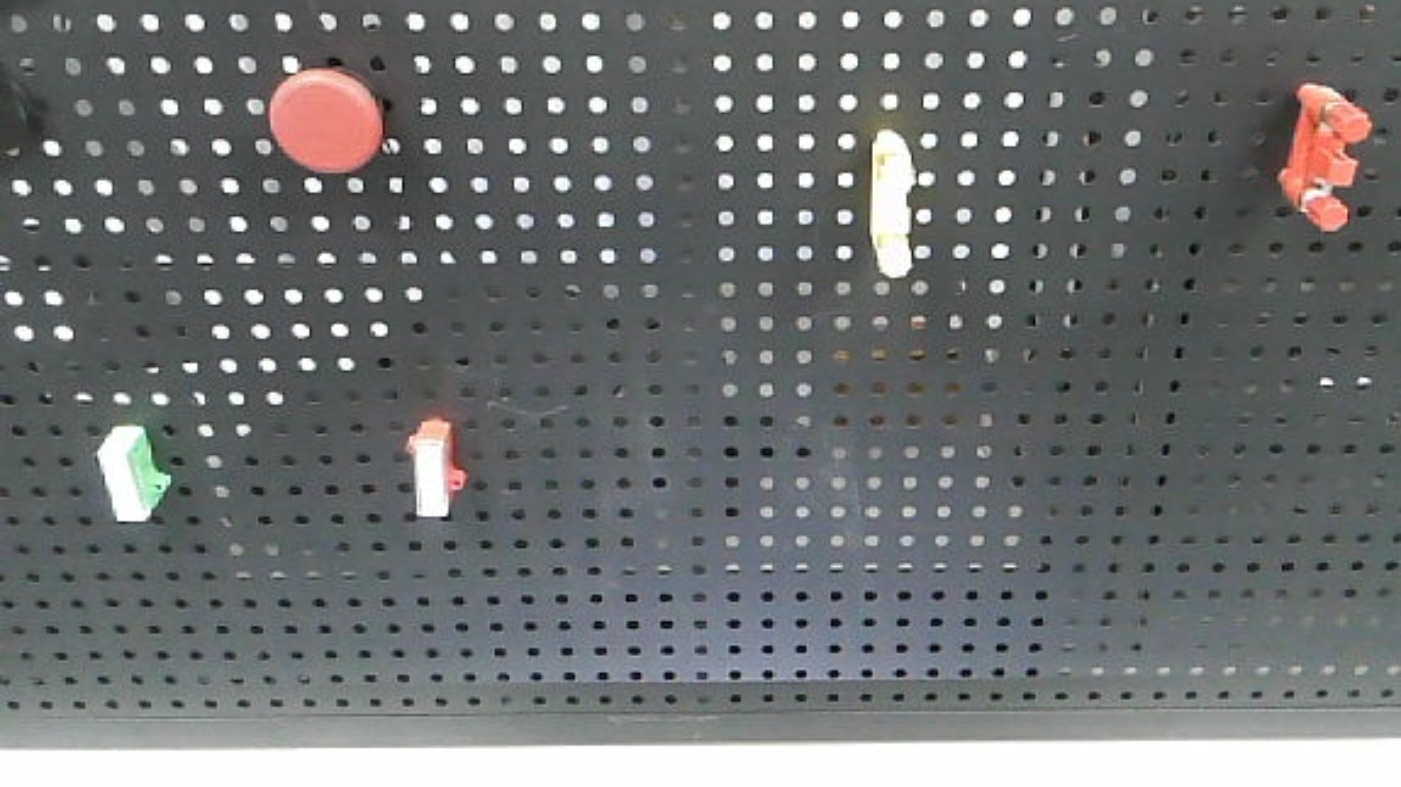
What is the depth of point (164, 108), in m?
0.450
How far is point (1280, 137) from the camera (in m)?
0.461
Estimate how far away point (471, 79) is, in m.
0.445
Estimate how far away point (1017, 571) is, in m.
0.549
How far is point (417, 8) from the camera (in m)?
0.435
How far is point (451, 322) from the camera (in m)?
0.490
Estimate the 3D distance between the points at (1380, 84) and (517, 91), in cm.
32.6
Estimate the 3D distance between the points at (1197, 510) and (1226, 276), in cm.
11.4
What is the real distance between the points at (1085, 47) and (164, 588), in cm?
46.8
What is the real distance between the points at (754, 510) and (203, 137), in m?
0.271
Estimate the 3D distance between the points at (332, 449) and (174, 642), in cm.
14.4
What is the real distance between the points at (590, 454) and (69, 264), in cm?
22.0
